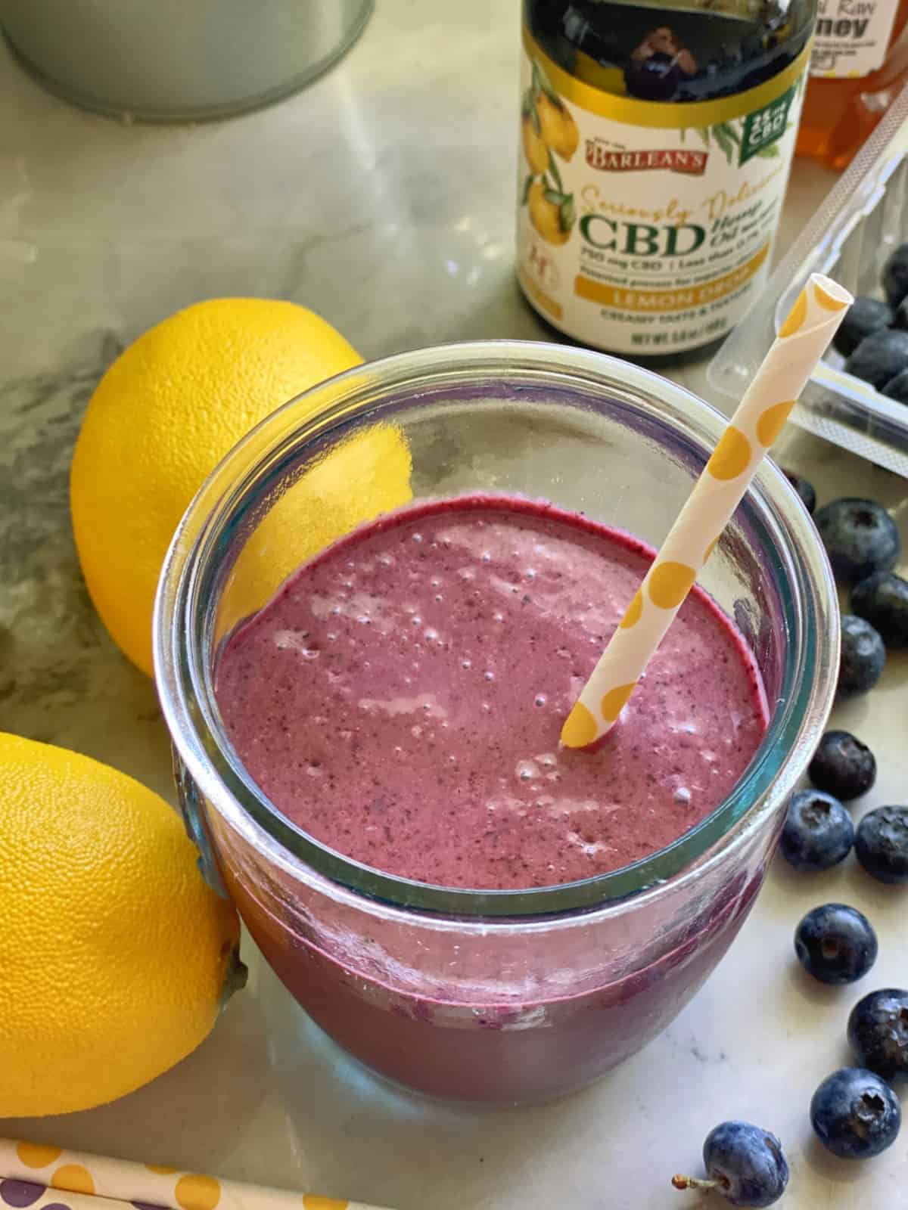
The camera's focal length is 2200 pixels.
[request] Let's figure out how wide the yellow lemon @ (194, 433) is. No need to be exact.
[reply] Approx. 6 centimeters
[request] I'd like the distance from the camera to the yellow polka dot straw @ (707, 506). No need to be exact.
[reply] Approx. 31 centimeters
